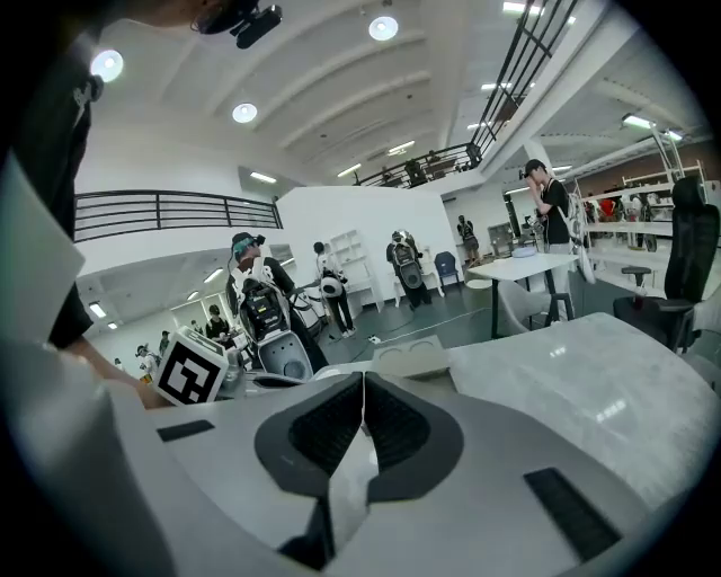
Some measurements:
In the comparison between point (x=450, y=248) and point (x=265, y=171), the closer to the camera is point (x=450, y=248).
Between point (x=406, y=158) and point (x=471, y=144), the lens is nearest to point (x=471, y=144).
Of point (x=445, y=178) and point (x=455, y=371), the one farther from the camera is point (x=445, y=178).
